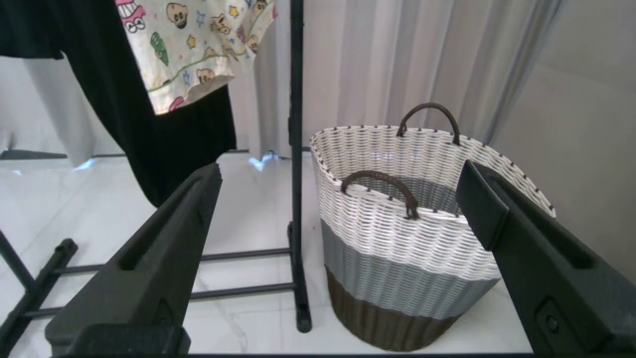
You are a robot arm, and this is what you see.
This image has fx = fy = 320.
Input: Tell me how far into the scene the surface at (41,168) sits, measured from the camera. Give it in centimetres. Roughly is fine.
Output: It's about 137 centimetres away.
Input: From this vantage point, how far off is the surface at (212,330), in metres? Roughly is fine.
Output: I'd estimate 0.83 metres.
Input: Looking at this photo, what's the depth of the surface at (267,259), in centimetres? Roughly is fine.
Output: It's 104 centimetres away.
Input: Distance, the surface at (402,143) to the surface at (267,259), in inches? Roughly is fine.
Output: Somewhere around 22 inches.
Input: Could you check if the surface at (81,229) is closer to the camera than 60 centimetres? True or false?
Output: false
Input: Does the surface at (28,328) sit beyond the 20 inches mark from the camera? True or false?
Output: true
